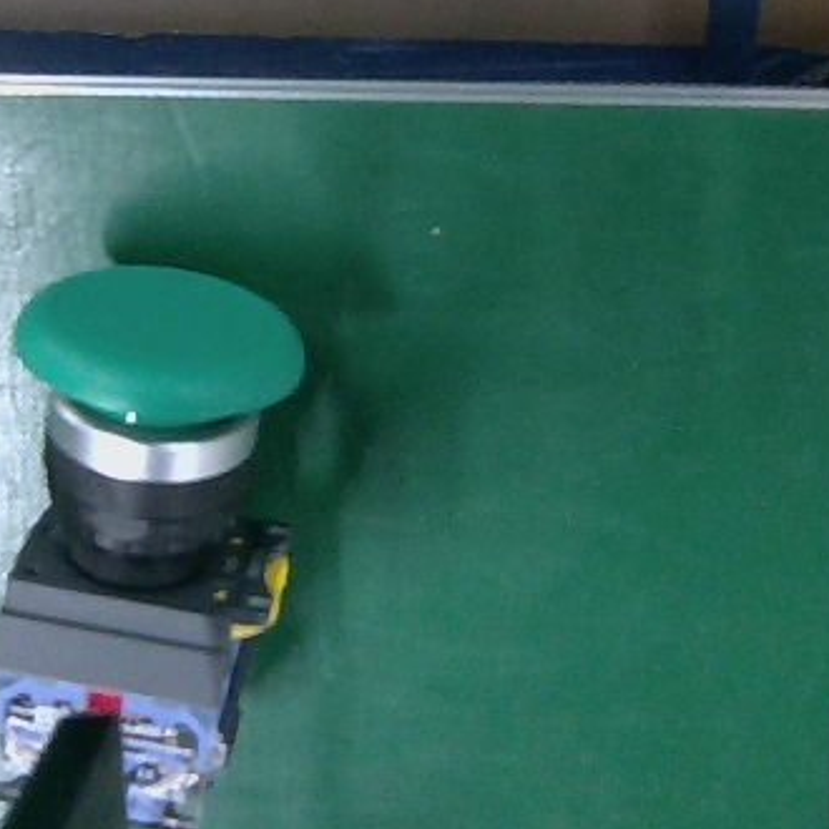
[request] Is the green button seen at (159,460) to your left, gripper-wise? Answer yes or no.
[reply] yes
